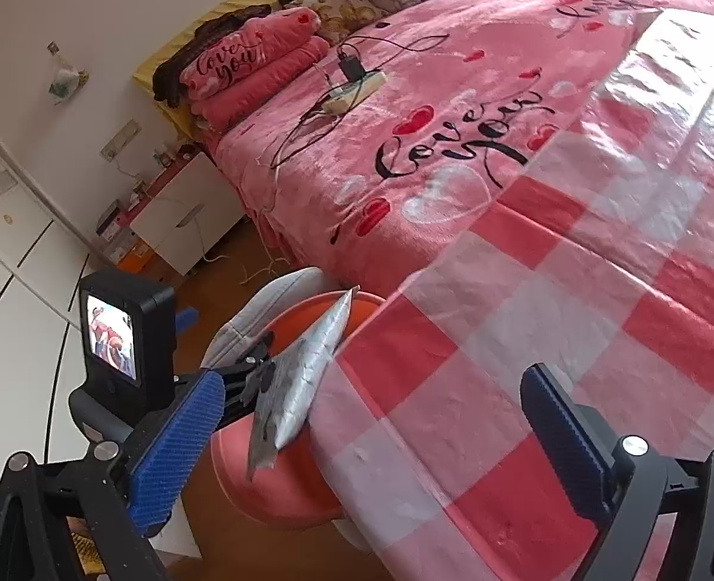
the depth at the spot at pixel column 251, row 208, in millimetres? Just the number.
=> 1042
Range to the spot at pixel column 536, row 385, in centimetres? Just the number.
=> 9.8
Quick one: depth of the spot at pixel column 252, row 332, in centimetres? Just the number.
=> 47.0
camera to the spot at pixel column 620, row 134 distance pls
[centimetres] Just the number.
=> 18.5
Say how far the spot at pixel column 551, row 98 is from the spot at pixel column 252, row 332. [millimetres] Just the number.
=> 518
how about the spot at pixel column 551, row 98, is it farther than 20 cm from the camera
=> Yes
